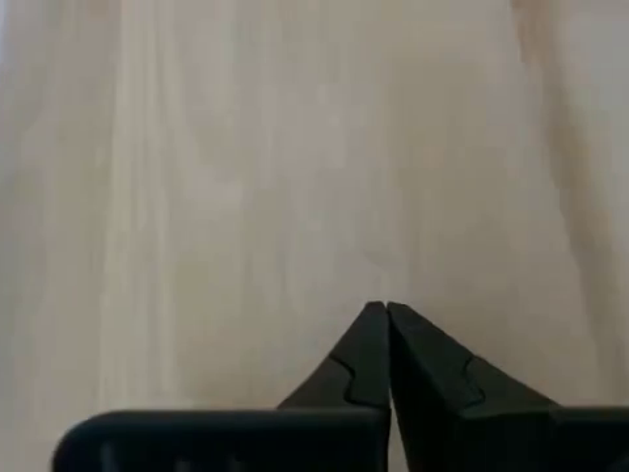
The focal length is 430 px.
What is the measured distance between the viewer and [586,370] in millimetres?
108

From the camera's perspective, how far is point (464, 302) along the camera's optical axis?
0.119 m

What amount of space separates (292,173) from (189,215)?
0.120ft

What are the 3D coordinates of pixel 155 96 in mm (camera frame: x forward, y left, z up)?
(156, 57, 50)

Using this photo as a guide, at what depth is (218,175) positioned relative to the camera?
0.144 metres

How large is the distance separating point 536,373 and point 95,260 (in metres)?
0.139

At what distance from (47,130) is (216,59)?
0.218 ft

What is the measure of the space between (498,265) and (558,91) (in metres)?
0.061

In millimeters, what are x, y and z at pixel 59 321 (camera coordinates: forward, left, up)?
(139, 81, -27)

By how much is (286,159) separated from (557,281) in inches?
3.57

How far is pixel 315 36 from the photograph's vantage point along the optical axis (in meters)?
0.152

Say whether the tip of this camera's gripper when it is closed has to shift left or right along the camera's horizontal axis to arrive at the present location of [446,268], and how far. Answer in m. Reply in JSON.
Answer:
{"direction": "right", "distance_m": 0.021}

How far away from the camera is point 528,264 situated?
119mm

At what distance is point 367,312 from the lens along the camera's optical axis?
0.097 m

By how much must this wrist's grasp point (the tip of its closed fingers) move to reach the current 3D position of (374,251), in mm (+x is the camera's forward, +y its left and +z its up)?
(19, -1, 16)

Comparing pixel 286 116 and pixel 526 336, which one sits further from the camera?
pixel 286 116

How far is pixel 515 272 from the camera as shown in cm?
11.9

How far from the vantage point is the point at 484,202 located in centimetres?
12.6

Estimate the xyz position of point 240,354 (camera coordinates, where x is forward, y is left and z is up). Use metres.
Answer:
(0.127, 0.022, -0.035)

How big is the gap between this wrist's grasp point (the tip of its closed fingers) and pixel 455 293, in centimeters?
2.6

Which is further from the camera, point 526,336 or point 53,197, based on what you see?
point 53,197

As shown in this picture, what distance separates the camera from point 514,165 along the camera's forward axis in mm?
127

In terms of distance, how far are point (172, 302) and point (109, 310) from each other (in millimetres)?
21

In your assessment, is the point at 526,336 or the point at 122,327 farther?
the point at 122,327

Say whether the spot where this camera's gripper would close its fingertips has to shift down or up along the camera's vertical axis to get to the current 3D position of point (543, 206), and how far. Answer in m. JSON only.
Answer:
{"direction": "up", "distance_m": 0.029}
